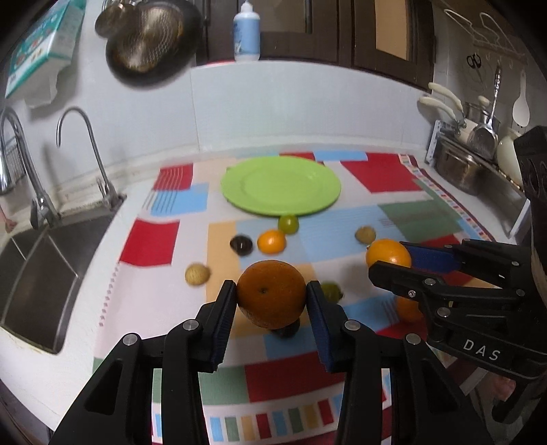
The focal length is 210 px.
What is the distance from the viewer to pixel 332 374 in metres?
0.150

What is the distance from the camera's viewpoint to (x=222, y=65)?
1.080 ft

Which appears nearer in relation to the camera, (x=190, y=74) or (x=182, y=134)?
(x=190, y=74)

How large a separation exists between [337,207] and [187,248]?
0.243 meters

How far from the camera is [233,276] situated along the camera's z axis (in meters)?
0.236

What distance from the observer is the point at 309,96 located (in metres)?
0.407

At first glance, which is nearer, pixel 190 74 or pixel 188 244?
pixel 188 244

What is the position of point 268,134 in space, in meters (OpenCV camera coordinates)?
(-0.006, -0.231, 0.458)

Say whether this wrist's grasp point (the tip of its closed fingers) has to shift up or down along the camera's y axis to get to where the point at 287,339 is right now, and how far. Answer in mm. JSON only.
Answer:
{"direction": "down", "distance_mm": 66}

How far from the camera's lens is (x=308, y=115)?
0.439 metres

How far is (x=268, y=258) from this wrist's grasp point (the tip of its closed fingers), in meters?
0.126

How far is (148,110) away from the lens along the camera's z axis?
355mm

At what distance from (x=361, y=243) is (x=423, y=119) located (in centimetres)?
54.6

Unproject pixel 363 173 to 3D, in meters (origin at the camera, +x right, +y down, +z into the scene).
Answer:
(0.215, -0.138, 0.443)

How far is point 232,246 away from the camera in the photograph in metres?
0.252

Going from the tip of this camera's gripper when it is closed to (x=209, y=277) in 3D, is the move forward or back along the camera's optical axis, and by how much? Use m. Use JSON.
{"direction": "forward", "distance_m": 0.105}

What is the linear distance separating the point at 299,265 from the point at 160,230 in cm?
21.6

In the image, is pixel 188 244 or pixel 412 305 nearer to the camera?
pixel 412 305

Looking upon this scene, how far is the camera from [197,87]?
1.151ft

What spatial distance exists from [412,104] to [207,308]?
69.7 centimetres

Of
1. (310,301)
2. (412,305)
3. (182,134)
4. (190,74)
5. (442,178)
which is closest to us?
(310,301)

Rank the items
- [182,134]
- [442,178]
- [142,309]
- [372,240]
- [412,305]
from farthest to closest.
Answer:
[442,178]
[182,134]
[372,240]
[142,309]
[412,305]

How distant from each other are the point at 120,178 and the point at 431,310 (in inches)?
24.07

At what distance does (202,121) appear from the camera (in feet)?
1.335

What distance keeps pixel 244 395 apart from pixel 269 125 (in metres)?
0.493

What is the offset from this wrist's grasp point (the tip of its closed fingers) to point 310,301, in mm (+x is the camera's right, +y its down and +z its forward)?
(21, 3, -23)

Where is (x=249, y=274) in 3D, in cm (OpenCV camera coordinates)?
(-1.2, 2.4, 11.6)
